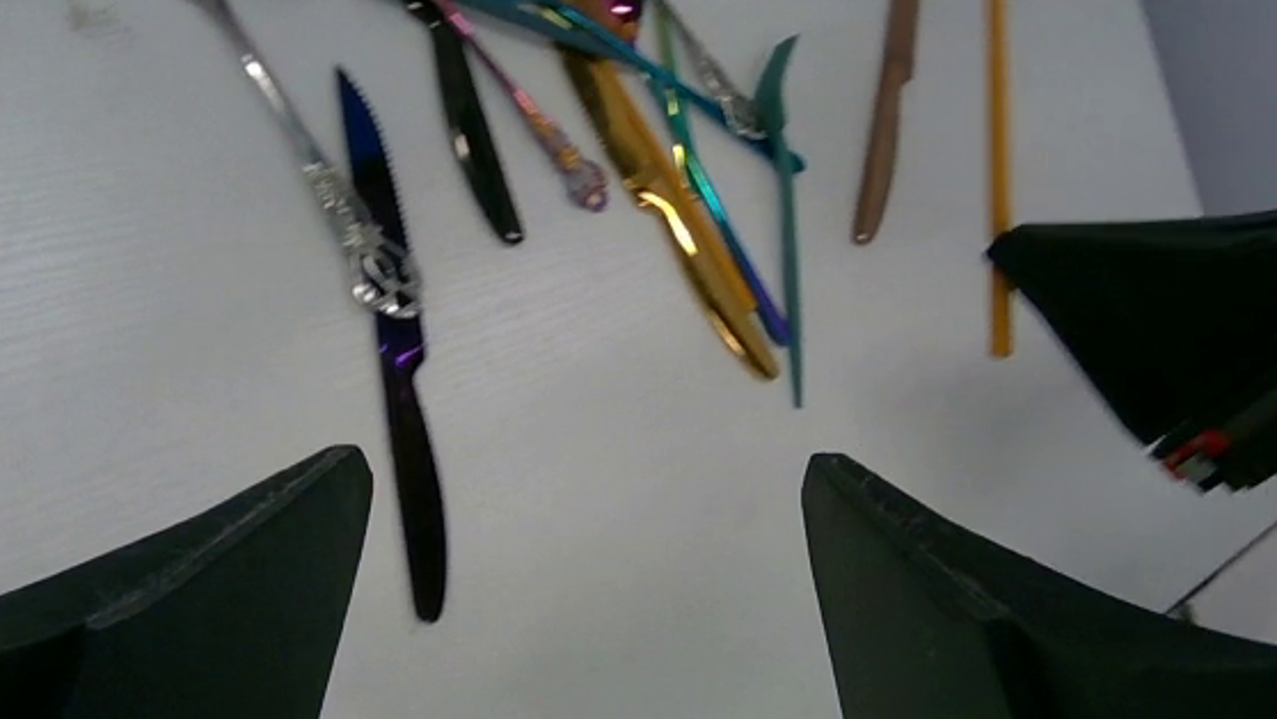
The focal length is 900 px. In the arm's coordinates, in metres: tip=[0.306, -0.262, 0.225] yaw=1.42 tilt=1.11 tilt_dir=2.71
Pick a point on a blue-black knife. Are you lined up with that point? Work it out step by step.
Blue-black knife: at (394, 376)
Where the gripper would land if it went straight down: (336, 487)
Error right in the image ≈ 0.019 m
Error up in the image ≈ 0.041 m
Image right, in the arm's axes = (cos(yaw), sin(yaw)) = (cos(1.42), sin(1.42)) = (0.150, 0.989)
Image up, in the arm's axes = (-sin(yaw), cos(yaw)) = (-0.989, 0.150)
Move = error right · image right + error up · image up = 0.019 · (0.150, 0.989) + 0.041 · (-0.989, 0.150) = (-0.038, 0.025) m
Goal = tip + move = (0.306, -0.262) + (-0.038, 0.025) = (0.268, -0.237) m
Distance to move = √((-0.038)² + 0.025²) = 0.045 m
Lined up (within 0.02 m)? 0.045 ≥ 0.02, so no
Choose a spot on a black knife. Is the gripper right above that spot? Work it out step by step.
Black knife: at (445, 56)
Where the gripper would land if it went straight down: (336, 487)
Error right in the image ≈ 0.031 m
Error up in the image ≈ 0.172 m
Image right, in the arm's axes = (cos(yaw), sin(yaw)) = (cos(1.42), sin(1.42)) = (0.150, 0.989)
Image up, in the arm's axes = (-sin(yaw), cos(yaw)) = (-0.989, 0.150)
Move = error right · image right + error up · image up = 0.031 · (0.150, 0.989) + 0.172 · (-0.989, 0.150) = (-0.165, 0.056) m
Goal = tip + move = (0.306, -0.262) + (-0.165, 0.056) = (0.141, -0.206) m
Distance to move = √((-0.165)² + 0.056²) = 0.174 m
Lined up (within 0.02 m)? 0.174 ≥ 0.02, so no
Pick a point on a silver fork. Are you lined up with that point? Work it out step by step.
Silver fork: at (239, 33)
Where the gripper would land if it went straight down: (336, 487)
Error right in the image ≈ -0.045 m
Error up in the image ≈ 0.163 m
Image right, in the arm's axes = (cos(yaw), sin(yaw)) = (cos(1.42), sin(1.42)) = (0.150, 0.989)
Image up, in the arm's axes = (-sin(yaw), cos(yaw)) = (-0.989, 0.150)
Move = error right · image right + error up · image up = -0.045 · (0.150, 0.989) + 0.163 · (-0.989, 0.150) = (-0.168, -0.020) m
Goal = tip + move = (0.306, -0.262) + (-0.168, -0.020) = (0.138, -0.282) m
Distance to move = √((-0.168)² + (-0.020)²) = 0.169 m
Lined up (within 0.02 m)? 0.169 ≥ 0.02, so no
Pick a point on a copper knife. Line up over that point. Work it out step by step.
Copper knife: at (886, 78)
Where the gripper would land if it went straight down: (336, 487)
Error right in the image ≈ 0.268 m
Error up in the image ≈ 0.218 m
Image right, in the arm's axes = (cos(yaw), sin(yaw)) = (cos(1.42), sin(1.42)) = (0.150, 0.989)
Image up, in the arm's axes = (-sin(yaw), cos(yaw)) = (-0.989, 0.150)
Move = error right · image right + error up · image up = 0.268 · (0.150, 0.989) + 0.218 · (-0.989, 0.150) = (-0.175, 0.298) m
Goal = tip + move = (0.306, -0.262) + (-0.175, 0.298) = (0.131, 0.036) m
Distance to move = √((-0.175)² + 0.298²) = 0.346 m
Lined up to begin with (within 0.02 m)? 0.346 ≥ 0.02, so no
